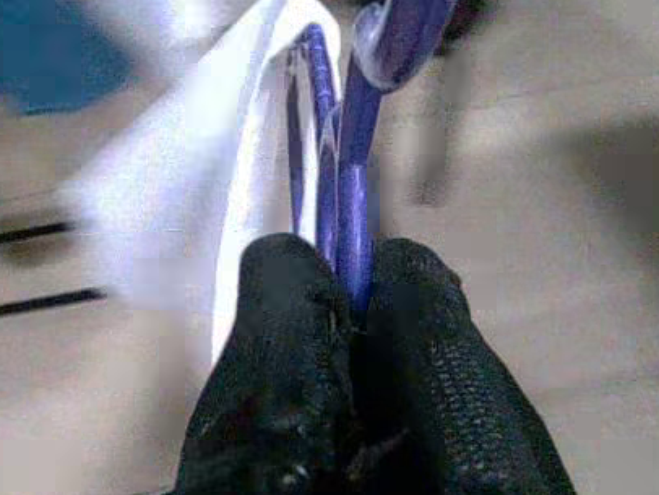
Need depth of the spot at pixel column 258, row 93 from the camera. Answer in inches.
=> 6.4
Need depth of the spot at pixel column 219, row 400 from the camera. Answer in inches.
=> 2.5
Need depth of the spot at pixel column 411, row 4 from the camera. Answer in inches.
=> 2.3
Need depth of the spot at pixel column 367, row 117 from the camera. Answer in inches.
=> 3.2
Need depth of the spot at pixel column 211, row 5 from the camera. Answer in inches.
=> 20.3
